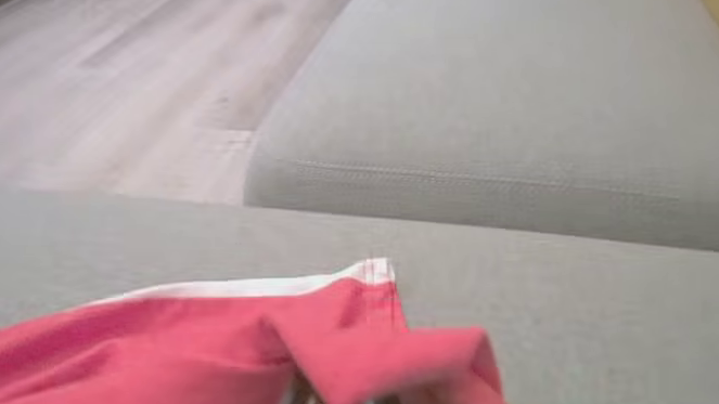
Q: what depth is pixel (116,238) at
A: Pixel (116,238) sits about 41.1 cm away.
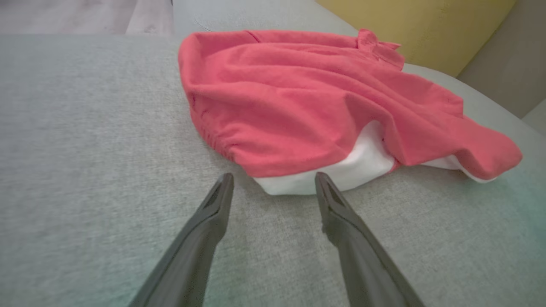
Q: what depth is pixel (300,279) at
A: Pixel (300,279) sits about 9.7 cm away.
